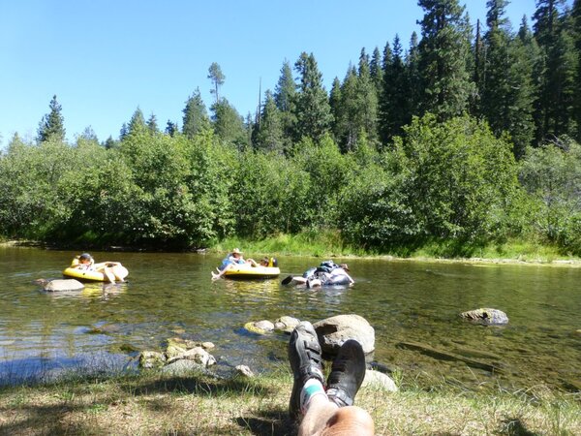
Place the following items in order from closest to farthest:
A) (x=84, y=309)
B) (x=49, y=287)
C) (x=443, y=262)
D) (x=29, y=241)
1. (x=84, y=309)
2. (x=49, y=287)
3. (x=443, y=262)
4. (x=29, y=241)

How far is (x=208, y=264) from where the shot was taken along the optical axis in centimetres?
2162

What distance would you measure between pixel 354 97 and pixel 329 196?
3372 centimetres

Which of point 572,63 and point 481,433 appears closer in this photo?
point 481,433

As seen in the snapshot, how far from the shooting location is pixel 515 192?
2741 cm

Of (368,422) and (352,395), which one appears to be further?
(352,395)

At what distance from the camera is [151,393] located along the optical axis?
4.00m

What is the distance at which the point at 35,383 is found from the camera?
4777mm

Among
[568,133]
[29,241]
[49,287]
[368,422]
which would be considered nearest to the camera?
[368,422]

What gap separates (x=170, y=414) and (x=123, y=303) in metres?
9.08

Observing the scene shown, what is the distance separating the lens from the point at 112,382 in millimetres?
4523

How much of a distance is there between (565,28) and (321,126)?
31.4m

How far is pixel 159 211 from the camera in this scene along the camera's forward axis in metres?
29.0

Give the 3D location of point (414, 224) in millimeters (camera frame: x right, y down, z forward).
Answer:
(7503, 380, 27266)

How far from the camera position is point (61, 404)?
368cm

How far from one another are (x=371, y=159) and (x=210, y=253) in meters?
15.7

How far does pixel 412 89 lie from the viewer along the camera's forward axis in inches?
1917

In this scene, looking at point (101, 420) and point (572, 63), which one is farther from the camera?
point (572, 63)

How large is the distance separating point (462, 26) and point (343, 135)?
71.8 ft

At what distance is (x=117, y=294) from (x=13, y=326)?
4.28m

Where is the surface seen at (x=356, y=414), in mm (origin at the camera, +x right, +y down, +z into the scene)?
(323, 955, 2203)

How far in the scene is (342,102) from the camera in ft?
208

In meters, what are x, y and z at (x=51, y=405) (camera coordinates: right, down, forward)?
(-1.93, 1.52, 3.66)
